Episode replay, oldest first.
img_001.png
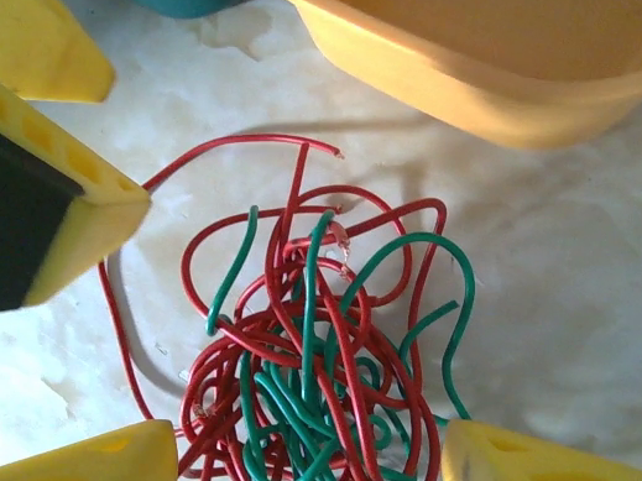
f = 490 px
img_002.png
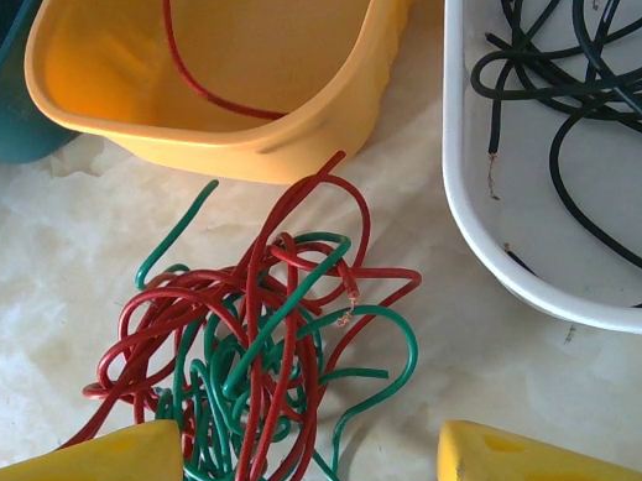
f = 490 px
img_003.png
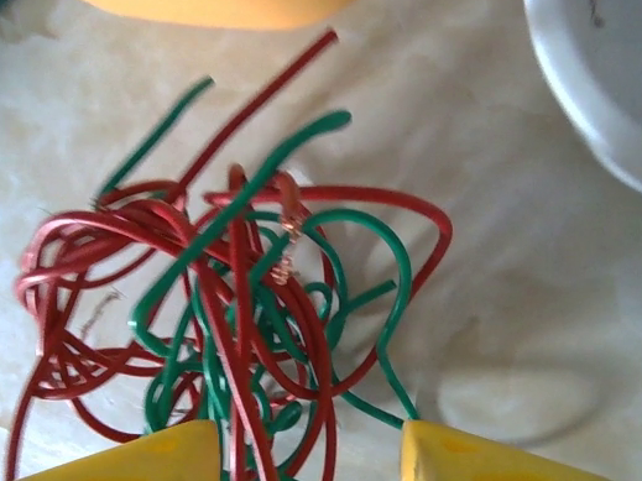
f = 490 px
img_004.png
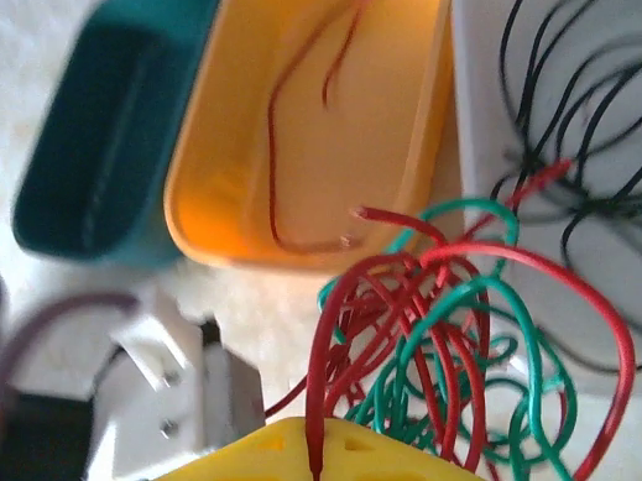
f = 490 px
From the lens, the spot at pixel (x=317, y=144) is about 35 cm away.
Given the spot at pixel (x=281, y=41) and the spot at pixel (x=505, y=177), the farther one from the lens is the spot at pixel (x=281, y=41).
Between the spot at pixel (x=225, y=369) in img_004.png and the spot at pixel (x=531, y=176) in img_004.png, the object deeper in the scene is the spot at pixel (x=531, y=176) in img_004.png.
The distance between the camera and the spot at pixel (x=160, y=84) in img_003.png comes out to 19 cm.
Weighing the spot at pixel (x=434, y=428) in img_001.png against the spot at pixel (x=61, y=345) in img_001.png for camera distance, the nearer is the spot at pixel (x=434, y=428) in img_001.png.
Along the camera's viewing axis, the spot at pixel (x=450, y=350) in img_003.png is 15 cm out.
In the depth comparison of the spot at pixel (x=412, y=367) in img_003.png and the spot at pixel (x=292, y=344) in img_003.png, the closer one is the spot at pixel (x=292, y=344) in img_003.png.
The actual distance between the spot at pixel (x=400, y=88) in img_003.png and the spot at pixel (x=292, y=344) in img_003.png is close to 9 cm.
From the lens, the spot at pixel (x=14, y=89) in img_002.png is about 24 cm away.
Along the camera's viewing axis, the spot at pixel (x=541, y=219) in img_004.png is 27 cm out.
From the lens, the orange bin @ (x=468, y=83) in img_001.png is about 14 cm away.
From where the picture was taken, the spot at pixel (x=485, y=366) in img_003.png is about 15 cm away.
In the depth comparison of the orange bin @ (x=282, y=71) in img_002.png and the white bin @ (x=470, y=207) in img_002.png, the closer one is the white bin.
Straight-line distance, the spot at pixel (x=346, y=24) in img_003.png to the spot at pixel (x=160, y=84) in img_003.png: 8 cm.
